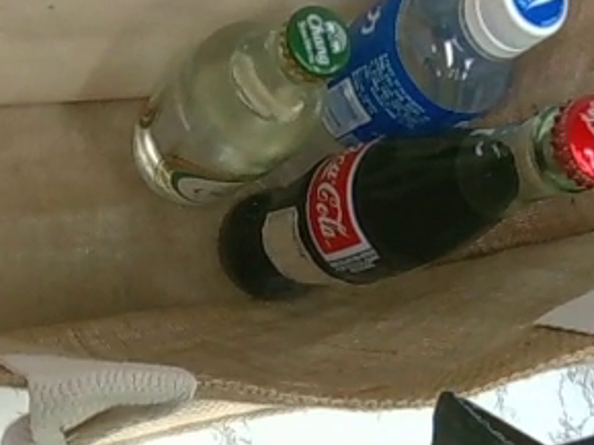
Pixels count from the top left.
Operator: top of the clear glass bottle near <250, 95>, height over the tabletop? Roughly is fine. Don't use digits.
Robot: seven inches
